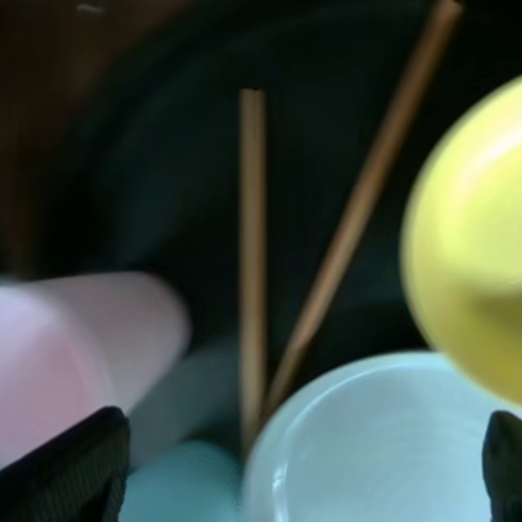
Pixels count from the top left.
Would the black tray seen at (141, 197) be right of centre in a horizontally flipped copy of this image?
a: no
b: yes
b
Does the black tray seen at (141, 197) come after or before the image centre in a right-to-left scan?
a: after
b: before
a
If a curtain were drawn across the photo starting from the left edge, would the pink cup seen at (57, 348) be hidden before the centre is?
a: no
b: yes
b
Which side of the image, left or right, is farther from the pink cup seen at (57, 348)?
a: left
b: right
b
